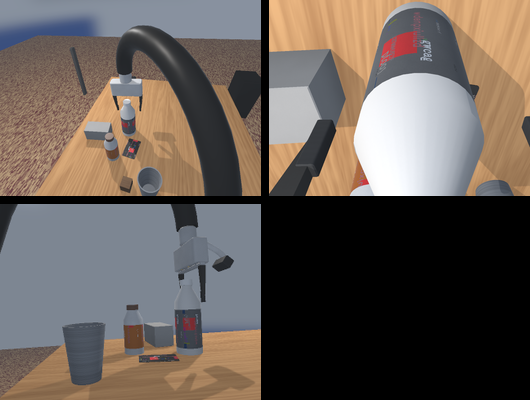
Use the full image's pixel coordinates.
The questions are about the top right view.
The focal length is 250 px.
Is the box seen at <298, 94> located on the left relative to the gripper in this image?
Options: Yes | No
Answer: Yes
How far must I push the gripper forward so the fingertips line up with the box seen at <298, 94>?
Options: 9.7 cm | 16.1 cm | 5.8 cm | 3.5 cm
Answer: 5.8 cm
